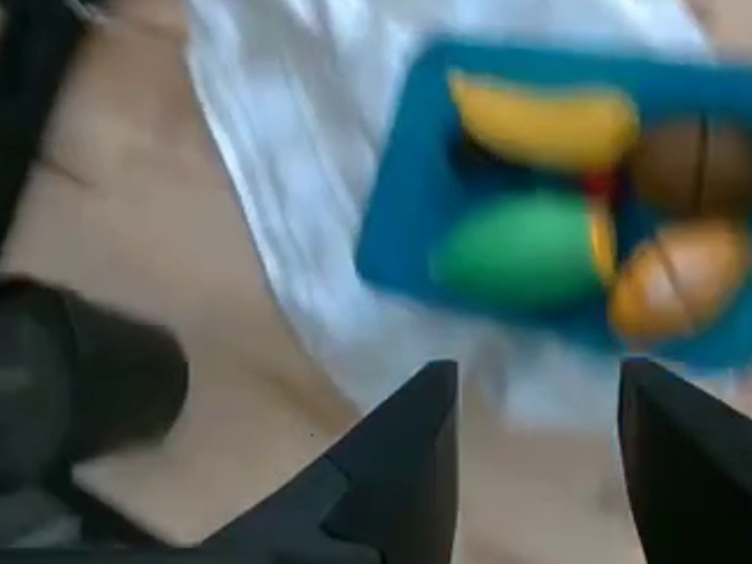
So how long's the green fruit, in mm?
Roughly 88mm
Grasp planning: width of the green fruit, in mm?
Roughly 53mm
The yellow banana: how wide, in mm?
Roughly 37mm
Looking at this photo, what's the depth of the yellow banana, in mm?
Roughly 361mm
Estimate how far from the lens the green fruit is. Report lengths in mm.
Roughly 345mm
What is the Euclidean distance between the green fruit @ (x=525, y=256) and the yellow banana @ (x=562, y=131), in mm?
Roughly 64mm
